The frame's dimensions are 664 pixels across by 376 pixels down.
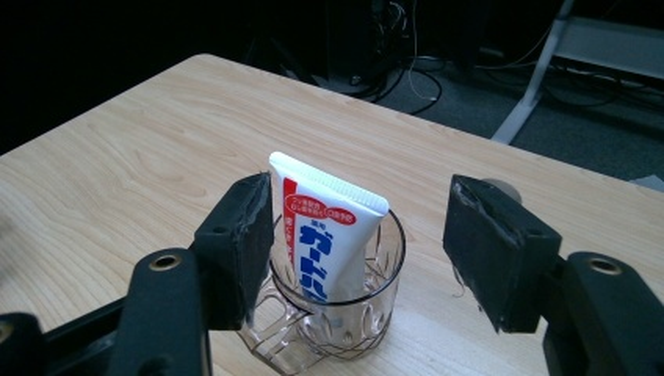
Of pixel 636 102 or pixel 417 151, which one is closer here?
pixel 417 151

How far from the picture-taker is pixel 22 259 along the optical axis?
323 millimetres

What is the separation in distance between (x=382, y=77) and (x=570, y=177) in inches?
57.75

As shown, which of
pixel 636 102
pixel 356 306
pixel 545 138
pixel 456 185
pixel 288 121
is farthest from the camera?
pixel 636 102

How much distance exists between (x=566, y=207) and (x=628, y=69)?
51.19 inches

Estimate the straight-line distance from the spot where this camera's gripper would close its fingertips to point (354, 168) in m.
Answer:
0.27

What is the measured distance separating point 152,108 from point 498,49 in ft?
5.94

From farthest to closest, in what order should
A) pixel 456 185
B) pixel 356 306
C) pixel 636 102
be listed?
pixel 636 102 > pixel 356 306 > pixel 456 185

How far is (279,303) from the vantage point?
27.3cm

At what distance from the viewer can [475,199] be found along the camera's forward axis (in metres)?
0.09

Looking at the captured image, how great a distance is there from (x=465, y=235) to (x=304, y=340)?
0.18 metres

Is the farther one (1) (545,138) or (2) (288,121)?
(1) (545,138)

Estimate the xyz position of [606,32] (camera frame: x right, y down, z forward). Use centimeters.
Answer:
(96.3, -54.5, 118.3)

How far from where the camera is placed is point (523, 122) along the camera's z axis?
4.647 ft

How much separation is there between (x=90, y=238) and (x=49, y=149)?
198 millimetres

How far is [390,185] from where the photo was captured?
35.3 cm

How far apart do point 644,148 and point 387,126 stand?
1.41 metres

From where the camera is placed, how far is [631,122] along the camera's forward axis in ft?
4.53

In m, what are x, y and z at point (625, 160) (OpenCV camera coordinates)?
(1.082, -0.100, 1.242)

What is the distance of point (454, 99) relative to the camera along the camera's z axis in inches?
62.15

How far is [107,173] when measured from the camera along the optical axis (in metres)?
0.40

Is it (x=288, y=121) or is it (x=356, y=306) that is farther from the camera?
(x=288, y=121)

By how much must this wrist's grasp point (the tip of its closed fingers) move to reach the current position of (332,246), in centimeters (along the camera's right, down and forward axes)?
(-0.8, 2.0, 4.3)

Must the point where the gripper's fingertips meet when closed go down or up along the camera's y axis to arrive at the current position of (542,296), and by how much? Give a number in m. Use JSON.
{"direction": "down", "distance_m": 0.016}

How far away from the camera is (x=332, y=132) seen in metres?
0.42

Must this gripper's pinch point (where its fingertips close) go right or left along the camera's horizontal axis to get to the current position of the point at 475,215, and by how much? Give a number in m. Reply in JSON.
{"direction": "right", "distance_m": 0.028}

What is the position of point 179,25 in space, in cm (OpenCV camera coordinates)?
(-45.3, -48.3, 100.8)
